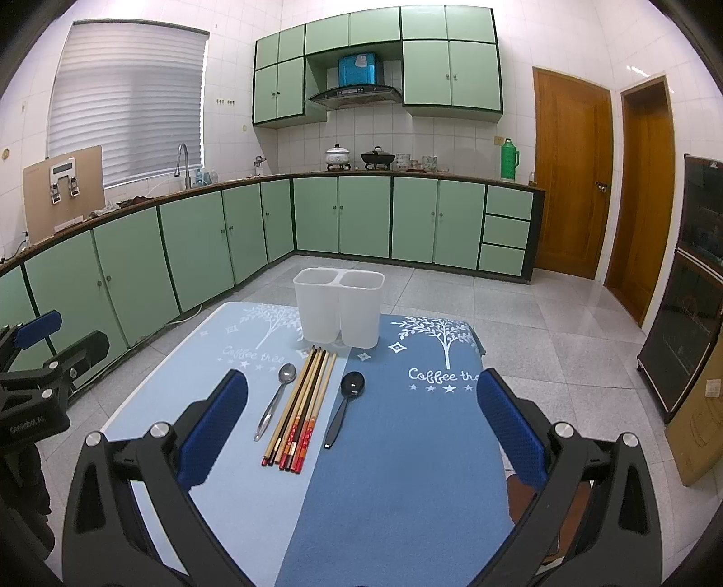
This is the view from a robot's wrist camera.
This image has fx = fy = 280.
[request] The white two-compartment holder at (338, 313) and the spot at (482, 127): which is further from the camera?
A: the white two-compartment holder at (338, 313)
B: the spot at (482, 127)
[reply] B: the spot at (482, 127)
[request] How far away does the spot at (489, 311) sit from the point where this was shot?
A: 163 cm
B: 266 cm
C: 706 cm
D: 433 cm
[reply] A: 163 cm
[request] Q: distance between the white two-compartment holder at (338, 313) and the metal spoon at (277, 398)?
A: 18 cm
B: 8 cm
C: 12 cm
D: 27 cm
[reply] A: 18 cm
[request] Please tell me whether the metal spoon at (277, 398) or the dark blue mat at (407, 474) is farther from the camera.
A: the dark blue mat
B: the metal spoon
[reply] B: the metal spoon
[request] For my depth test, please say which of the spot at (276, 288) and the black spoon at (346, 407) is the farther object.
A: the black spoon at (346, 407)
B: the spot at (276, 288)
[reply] B: the spot at (276, 288)
